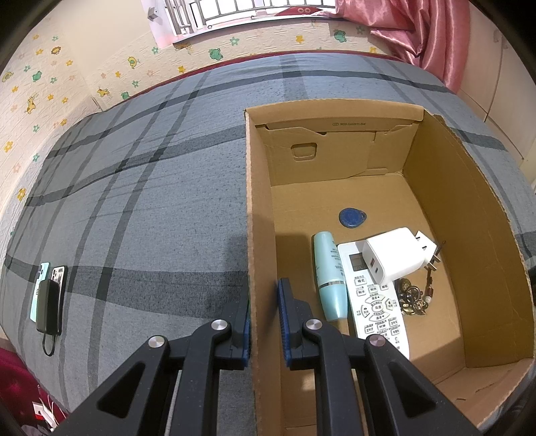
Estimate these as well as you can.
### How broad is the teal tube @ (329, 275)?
I'd put it at 2.5 cm.

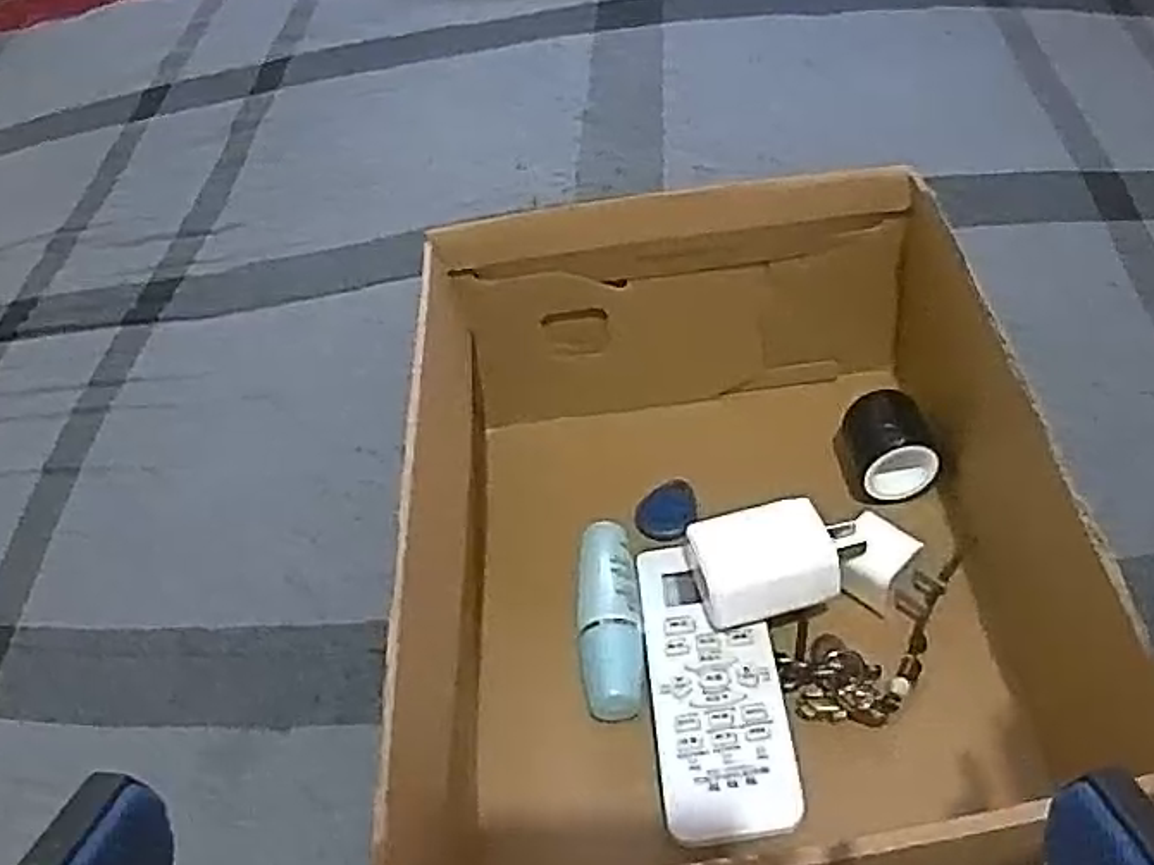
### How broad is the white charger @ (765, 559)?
I'd put it at 5.4 cm.

